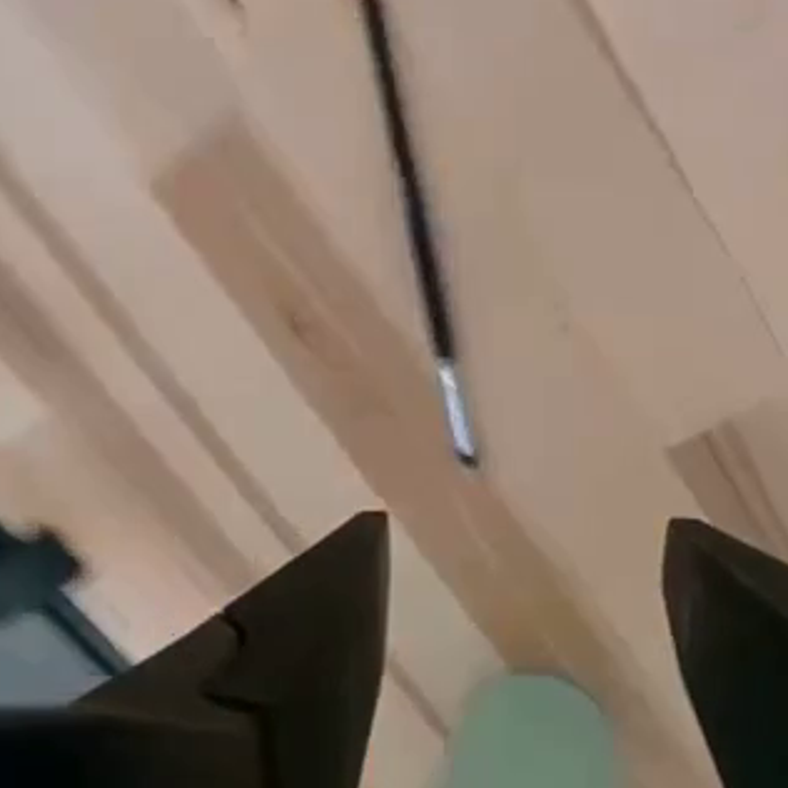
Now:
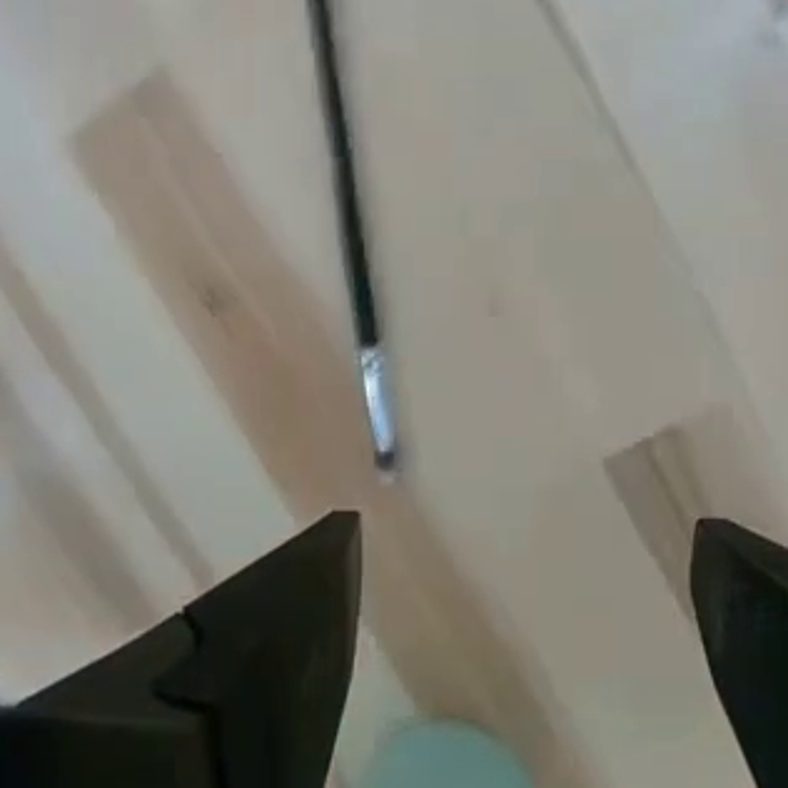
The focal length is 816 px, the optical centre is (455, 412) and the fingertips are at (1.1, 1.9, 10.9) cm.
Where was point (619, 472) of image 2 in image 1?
[681, 459]
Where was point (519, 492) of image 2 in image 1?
[590, 480]
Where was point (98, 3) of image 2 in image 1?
[167, 52]
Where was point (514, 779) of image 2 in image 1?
[597, 726]
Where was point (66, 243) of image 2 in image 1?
[157, 275]
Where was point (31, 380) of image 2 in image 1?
[136, 397]
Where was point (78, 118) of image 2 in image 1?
[159, 159]
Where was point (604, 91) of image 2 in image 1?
[657, 115]
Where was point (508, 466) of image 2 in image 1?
[579, 459]
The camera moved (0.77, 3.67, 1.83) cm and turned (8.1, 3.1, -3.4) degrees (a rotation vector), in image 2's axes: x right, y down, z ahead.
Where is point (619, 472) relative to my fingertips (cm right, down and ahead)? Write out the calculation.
In image 1: (681, 459)
Lens distortion: small
Without the rotation = (681, 459) rotated by (-8.1, -3.1, 3.4) degrees = (631, 587)
Shift in y = 587 - 472 = 115 px
Pixels from centre = 587 - 412 = 175 px
Depth = (focal length * move down - pixels from centre * move ahead) / shift = (816 * 3.67 - 175 * 1.83) / 115 = (2994.72 - 320.25) / 115 = 2674.47 / 115 = 23.3 cm
Right of the camera = (x - centre x) * depth / focal length = (619 - 455) * 23.3 / 816 = 4.7 cm
Down from the camera = (y - centre y) * depth / focal length = (472 - 412) * 23.3 / 816 = 1.7 cm
Offset = (right, down, depth) - fingertips = (4.7, 1.7, 23.3) - (1.1, 1.9, 10.9) = (3.6, -0.2, 12.4) cm
Between the fingers? no
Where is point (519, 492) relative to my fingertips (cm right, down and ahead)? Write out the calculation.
In image 1: (590, 480)
Lens distortion: small
Without the rotation = (590, 480) rotated by (-8.1, -3.1, 3.4) degrees = (540, 604)
Shift in y = 604 - 492 = 112 px
Pixels from centre = 604 - 412 = 192 px
Depth = (focal length * move down - pixels from centre * move ahead) / shift = (816 * 3.67 - 192 * 1.83) / 112 = (2994.72 - 351.36) / 112 = 2643.36 / 112 = 23.6 cm
Right of the camera = (x - centre x) * depth / focal length = (519 - 455) * 23.6 / 816 = 1.9 cm
Down from the camera = (y - centre y) * depth / focal length = (492 - 412) * 23.6 / 816 = 2.3 cm
Offset = (right, down, depth) - fingertips = (1.9, 2.3, 23.6) - (1.1, 1.9, 10.9) = (0.8, 0.4, 12.7) cm
Between the fingers? no
